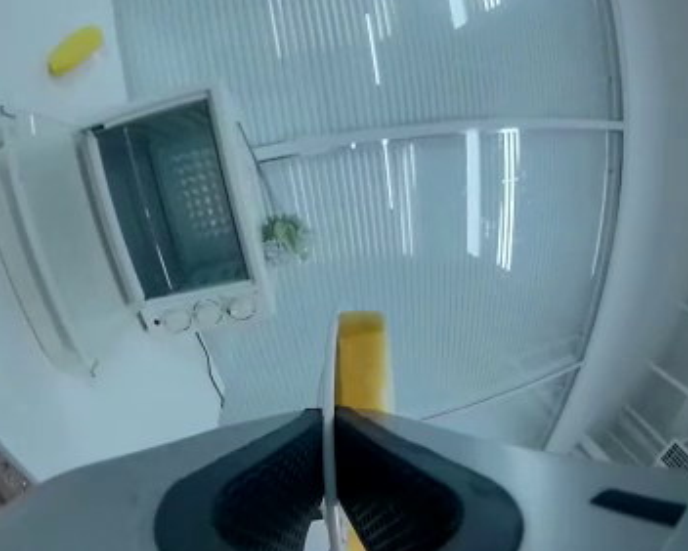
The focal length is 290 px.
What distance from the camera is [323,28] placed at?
58.7cm

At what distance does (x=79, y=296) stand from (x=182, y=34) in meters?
0.641

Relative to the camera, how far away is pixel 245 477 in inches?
2.44

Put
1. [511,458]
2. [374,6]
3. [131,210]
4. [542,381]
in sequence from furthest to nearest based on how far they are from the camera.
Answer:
[542,381], [374,6], [131,210], [511,458]

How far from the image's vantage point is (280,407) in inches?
40.11

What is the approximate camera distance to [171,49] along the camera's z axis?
1.733 feet

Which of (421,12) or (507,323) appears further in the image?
(507,323)

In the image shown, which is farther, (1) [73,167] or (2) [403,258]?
(2) [403,258]

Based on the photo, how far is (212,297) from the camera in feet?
1.634

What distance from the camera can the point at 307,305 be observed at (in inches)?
34.58

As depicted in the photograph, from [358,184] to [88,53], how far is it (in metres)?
0.669

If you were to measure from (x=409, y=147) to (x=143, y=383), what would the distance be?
0.839 metres

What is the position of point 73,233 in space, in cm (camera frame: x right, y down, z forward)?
(-41.2, -6.2, 34.4)

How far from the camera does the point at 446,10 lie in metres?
0.614

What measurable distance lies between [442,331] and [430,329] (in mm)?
50

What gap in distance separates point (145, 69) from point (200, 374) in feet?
2.755

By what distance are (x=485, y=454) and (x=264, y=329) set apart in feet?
2.843

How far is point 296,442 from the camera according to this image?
0.273ft

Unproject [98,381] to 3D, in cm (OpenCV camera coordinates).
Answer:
(-37.6, 17.1, 35.7)

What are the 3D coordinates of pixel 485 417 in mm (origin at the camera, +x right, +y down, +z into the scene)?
(682, 676, 1286)

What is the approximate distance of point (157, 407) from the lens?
50.8cm

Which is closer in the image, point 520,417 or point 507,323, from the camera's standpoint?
point 507,323

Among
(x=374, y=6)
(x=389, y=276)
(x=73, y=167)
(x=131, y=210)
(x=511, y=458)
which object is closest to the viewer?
(x=511, y=458)
